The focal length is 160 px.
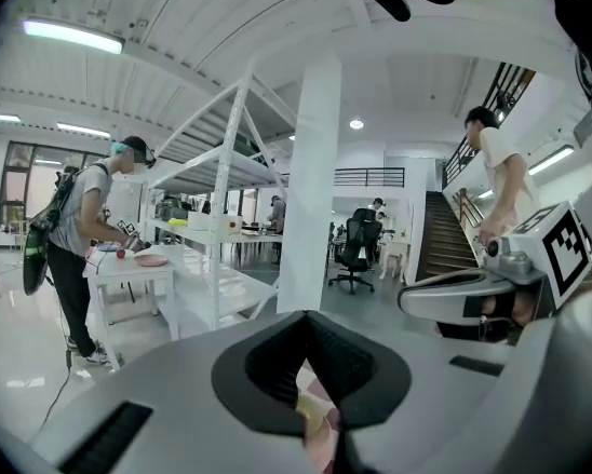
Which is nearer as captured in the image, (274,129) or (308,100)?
(308,100)

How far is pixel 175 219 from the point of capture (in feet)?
3.622

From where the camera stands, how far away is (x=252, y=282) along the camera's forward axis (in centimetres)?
131.1

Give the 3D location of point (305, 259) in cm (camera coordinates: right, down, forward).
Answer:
(5.3, 13.3, 94.6)

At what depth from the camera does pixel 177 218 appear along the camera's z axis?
1.482m

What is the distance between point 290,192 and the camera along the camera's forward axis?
100.1cm

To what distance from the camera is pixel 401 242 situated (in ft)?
8.633

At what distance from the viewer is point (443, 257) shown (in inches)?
95.93

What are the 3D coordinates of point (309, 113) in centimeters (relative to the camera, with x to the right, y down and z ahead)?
(8.5, -83.2, 94.0)

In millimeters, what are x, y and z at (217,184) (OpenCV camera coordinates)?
(-345, -231, 662)

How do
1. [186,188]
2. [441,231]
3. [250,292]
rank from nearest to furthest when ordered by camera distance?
[250,292], [186,188], [441,231]

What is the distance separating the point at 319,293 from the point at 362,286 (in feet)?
5.119

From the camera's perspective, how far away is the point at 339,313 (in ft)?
5.101

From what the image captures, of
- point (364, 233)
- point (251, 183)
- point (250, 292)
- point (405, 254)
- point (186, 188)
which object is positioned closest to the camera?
point (250, 292)

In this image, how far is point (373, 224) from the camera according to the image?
197.2 centimetres

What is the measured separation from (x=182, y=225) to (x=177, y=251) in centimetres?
108.7

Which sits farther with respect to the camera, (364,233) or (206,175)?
(364,233)

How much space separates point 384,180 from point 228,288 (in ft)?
20.960

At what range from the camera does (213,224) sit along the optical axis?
26.55 inches

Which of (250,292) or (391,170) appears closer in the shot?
(250,292)

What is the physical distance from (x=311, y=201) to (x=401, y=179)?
6072 mm

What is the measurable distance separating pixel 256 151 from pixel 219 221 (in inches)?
25.99

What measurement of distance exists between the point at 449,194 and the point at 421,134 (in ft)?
7.705
